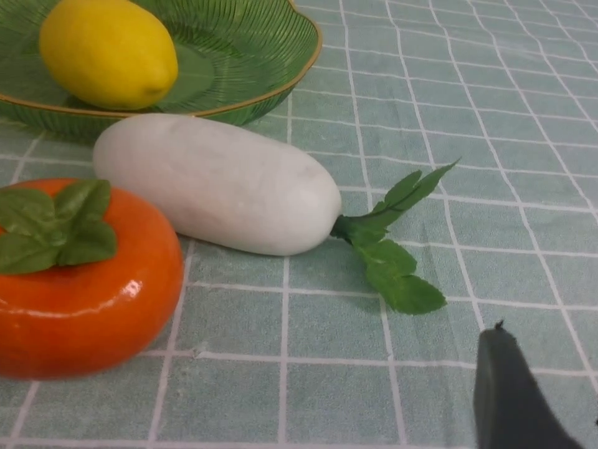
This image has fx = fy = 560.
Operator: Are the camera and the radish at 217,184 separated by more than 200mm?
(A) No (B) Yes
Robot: B
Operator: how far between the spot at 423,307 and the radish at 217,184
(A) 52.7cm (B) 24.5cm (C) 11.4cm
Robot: C
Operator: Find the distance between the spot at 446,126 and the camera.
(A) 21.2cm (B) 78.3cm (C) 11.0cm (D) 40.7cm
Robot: D
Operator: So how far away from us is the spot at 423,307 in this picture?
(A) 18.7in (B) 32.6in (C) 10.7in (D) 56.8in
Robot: C
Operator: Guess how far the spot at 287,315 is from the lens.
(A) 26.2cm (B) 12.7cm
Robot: A
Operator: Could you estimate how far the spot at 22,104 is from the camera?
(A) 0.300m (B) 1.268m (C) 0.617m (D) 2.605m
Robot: A
